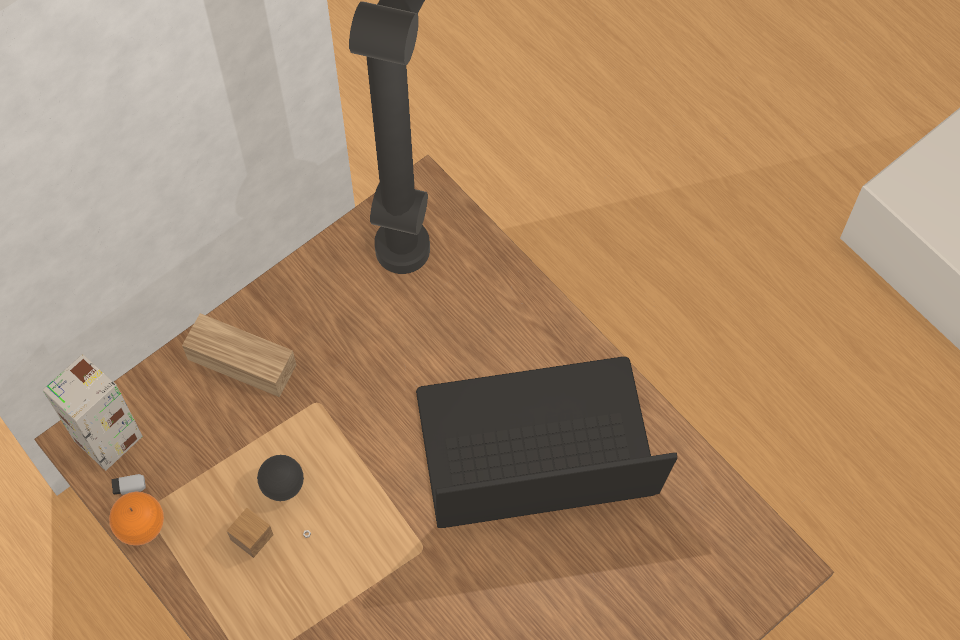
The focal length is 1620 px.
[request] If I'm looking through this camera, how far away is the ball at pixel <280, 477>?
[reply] 2.30 m
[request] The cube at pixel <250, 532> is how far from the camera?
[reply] 2.29 m
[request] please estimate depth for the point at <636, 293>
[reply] 3.40 m
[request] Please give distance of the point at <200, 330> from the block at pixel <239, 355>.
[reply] 0.07 m
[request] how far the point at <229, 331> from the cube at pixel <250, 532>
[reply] 0.31 m
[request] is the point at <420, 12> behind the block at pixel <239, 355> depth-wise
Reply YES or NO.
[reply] YES
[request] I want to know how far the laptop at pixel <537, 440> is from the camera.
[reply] 2.38 m
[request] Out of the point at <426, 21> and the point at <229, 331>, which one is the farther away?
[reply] the point at <426, 21>
